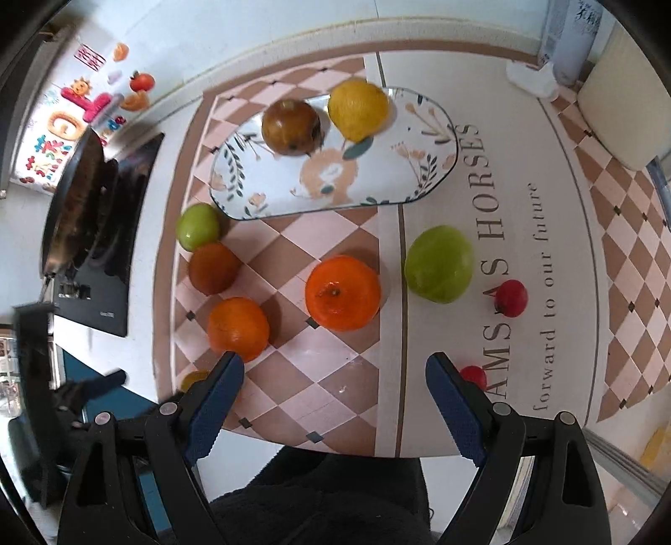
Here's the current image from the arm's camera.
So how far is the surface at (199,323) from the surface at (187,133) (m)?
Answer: Around 0.337 m, point to point.
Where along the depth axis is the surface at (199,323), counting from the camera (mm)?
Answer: Approximately 283 mm.
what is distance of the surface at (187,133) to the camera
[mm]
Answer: Depth: 349 mm.
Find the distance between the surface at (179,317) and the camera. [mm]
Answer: 294 mm, roughly.
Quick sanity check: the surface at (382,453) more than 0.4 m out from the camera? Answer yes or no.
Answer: no
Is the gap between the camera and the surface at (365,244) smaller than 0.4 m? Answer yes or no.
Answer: yes
